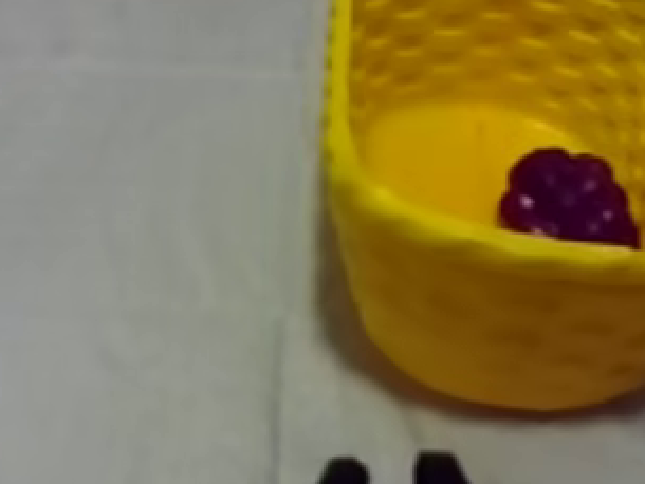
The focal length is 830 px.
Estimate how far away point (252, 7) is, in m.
0.481
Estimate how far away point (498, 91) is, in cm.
43.4
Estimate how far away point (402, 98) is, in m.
0.422
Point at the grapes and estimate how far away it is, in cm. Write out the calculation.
Pixel: (572, 197)
Edge pixels: (509, 185), (628, 205)
Apparent span = sqrt((628 - 509)^2 + (205 - 185)^2) = 121 px
True span ≈ 5.1 cm
Depth = focal length * true span / apparent span = 830 * 5.1 / 121 = 35.0 cm
